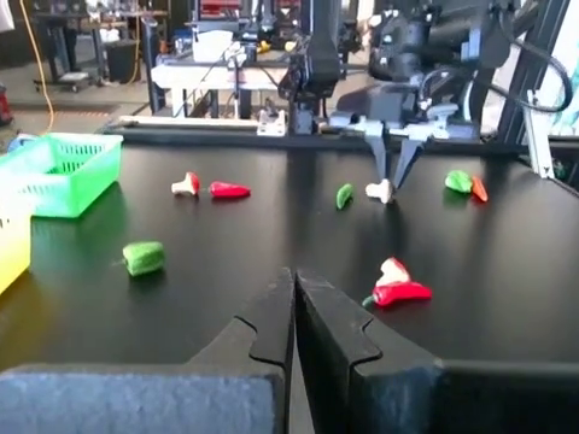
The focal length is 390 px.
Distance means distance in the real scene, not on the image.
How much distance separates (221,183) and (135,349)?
0.883 feet

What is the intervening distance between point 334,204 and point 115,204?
271 millimetres

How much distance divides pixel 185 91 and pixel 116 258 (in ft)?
4.796

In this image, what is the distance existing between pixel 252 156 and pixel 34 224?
335mm

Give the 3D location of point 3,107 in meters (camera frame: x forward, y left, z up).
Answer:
(3.336, 2.597, 0.991)

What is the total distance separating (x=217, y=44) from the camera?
1739 millimetres

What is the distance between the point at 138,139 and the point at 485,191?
0.567 meters

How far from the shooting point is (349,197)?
0.510m

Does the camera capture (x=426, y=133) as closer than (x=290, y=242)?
No

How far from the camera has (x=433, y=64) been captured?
45.3 cm

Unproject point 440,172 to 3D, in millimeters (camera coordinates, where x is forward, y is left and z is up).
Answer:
(605, -226, 66)

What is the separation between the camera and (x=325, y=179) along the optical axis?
56.5 centimetres

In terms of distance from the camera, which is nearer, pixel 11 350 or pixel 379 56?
pixel 11 350

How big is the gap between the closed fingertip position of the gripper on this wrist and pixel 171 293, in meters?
0.241

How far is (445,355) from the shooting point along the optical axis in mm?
285

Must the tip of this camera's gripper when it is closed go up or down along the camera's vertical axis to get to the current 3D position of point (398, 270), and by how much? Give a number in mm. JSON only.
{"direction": "down", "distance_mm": 26}

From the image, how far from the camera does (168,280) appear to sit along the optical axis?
0.340 metres

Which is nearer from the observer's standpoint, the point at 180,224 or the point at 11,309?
the point at 11,309

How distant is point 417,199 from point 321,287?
454mm

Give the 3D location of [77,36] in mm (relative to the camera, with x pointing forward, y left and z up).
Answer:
(4260, 2408, 2053)

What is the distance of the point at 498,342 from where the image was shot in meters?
0.298

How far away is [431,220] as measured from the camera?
470 mm

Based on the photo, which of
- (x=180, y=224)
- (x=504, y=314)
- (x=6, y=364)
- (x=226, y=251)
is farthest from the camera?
(x=180, y=224)

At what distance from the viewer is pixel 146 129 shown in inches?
27.75

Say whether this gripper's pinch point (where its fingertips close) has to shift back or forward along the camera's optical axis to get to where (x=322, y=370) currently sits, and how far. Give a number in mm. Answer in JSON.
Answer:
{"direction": "back", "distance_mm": 34}

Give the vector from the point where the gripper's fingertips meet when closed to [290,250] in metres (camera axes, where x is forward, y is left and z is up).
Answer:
(0.284, 0.002, -0.013)

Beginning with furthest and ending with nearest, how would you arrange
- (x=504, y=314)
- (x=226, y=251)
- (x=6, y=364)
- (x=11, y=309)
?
(x=226, y=251), (x=504, y=314), (x=11, y=309), (x=6, y=364)
